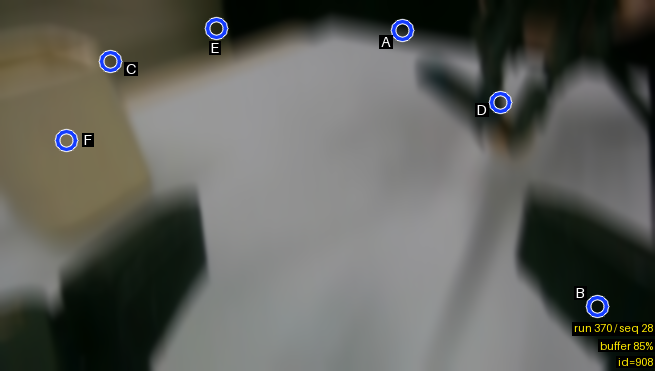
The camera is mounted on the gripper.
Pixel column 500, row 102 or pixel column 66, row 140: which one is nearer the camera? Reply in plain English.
The nearer to the camera, of pixel column 500, row 102 and pixel column 66, row 140, is pixel column 66, row 140.

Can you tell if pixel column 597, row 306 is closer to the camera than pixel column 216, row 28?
Yes.

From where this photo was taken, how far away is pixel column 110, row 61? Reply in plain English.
Looking through the camera, pixel column 110, row 61 is about 52.8 in away.

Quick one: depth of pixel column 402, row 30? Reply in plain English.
The z-distance from the camera to pixel column 402, row 30 is 41.7 in.

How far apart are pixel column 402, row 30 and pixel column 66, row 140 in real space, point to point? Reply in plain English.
Going straight from pixel column 402, row 30 to pixel column 66, row 140 covers 41.5 in.

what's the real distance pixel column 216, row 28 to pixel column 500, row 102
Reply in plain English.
As the crow flies, pixel column 216, row 28 to pixel column 500, row 102 is 66.5 in.

